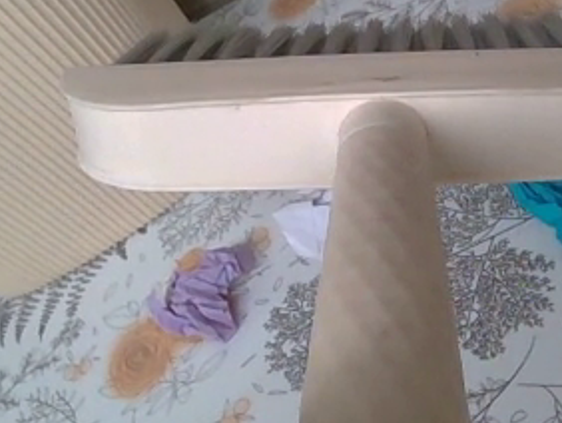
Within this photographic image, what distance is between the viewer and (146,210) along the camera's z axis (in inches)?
18.96

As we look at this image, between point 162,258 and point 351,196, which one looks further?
point 162,258

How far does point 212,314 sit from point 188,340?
2.9 cm

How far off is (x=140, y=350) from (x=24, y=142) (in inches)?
4.92

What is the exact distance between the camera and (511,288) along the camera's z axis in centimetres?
33.9

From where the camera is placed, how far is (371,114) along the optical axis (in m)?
0.164

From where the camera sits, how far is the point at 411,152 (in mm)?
149

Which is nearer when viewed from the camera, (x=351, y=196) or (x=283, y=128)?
(x=351, y=196)

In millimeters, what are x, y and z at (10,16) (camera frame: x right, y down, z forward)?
(-124, -90, 371)

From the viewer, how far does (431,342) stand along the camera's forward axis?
0.100 metres

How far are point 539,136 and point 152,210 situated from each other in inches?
13.47

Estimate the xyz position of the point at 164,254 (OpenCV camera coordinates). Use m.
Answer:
(-0.067, 0.025, 0.468)

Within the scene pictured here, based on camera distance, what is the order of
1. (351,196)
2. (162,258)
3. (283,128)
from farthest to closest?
1. (162,258)
2. (283,128)
3. (351,196)

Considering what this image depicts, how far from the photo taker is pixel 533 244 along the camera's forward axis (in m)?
0.345

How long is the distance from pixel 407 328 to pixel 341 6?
0.444 metres

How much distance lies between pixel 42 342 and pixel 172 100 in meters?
0.339

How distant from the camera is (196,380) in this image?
403mm

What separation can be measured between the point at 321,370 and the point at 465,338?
0.252 m

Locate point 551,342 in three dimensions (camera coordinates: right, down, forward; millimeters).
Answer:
(112, 54, 316)

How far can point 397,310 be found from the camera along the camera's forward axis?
0.340 ft

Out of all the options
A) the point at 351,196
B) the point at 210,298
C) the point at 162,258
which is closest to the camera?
the point at 351,196

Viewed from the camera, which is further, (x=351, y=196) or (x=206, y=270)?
(x=206, y=270)

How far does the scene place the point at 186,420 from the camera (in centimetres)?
39.3
